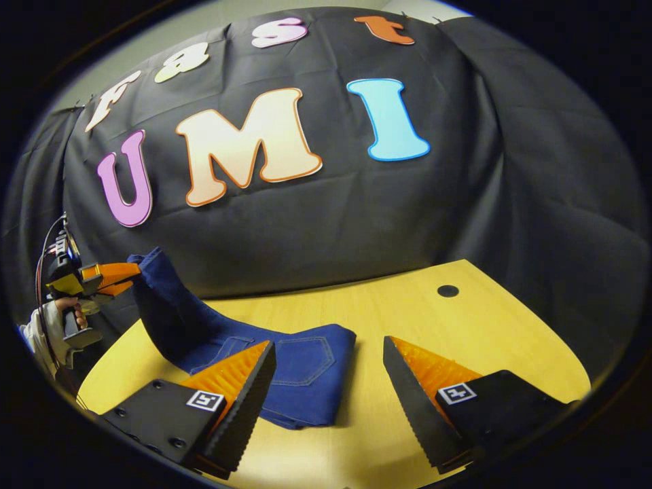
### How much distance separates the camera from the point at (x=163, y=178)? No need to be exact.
474mm

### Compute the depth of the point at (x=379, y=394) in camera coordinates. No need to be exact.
253mm

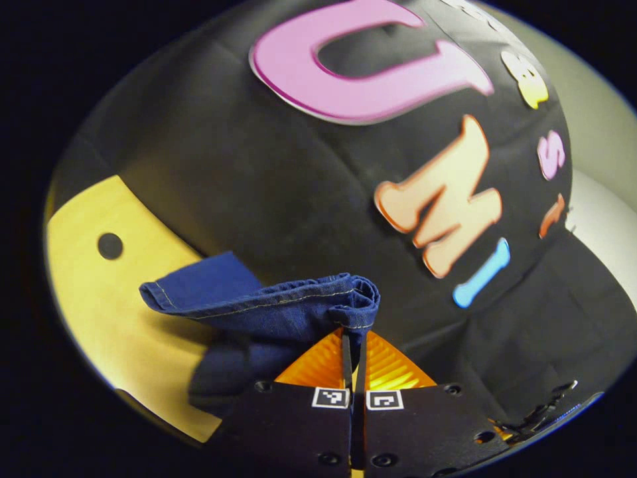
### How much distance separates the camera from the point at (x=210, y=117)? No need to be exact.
219mm

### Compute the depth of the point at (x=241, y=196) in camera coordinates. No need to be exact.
296mm

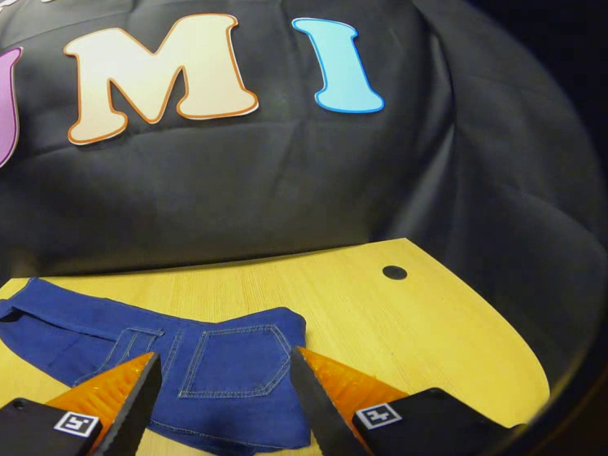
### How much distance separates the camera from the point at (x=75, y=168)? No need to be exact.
350mm

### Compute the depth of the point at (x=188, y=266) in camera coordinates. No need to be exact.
550mm

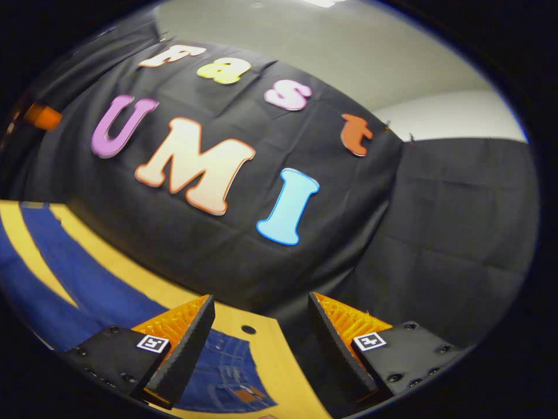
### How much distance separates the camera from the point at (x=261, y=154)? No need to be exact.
700mm

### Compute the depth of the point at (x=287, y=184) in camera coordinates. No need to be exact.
729mm

